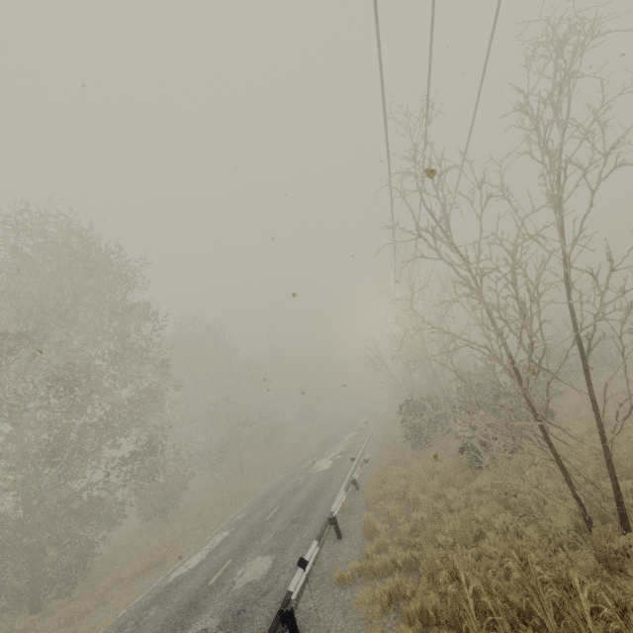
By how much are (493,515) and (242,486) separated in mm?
22783

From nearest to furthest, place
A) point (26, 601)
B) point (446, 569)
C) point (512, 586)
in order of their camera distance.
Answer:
1. point (446, 569)
2. point (512, 586)
3. point (26, 601)

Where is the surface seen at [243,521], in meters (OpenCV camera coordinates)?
(-3.86, 10.89, 16.80)

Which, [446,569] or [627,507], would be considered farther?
[627,507]

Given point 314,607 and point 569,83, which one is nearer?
point 314,607

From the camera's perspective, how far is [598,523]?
7.54 metres

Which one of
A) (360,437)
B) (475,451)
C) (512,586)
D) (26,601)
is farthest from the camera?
(360,437)

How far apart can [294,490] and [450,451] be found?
31.5 feet

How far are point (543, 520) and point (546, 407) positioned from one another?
2851mm

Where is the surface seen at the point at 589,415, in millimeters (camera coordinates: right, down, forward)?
(12576, 4571, 14555)

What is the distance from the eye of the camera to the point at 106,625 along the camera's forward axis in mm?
10766

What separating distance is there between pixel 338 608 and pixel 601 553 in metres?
5.98

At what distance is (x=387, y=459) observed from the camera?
18.4m

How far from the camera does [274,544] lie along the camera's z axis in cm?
1241

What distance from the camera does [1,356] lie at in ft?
35.9

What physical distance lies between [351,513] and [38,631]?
44.5 ft

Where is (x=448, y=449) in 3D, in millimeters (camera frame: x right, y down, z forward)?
(7007, 7060, 16797)

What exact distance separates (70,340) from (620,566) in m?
21.5

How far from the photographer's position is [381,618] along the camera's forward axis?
703 centimetres

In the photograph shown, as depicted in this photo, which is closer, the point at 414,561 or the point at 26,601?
the point at 414,561

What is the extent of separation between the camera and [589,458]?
35.0ft
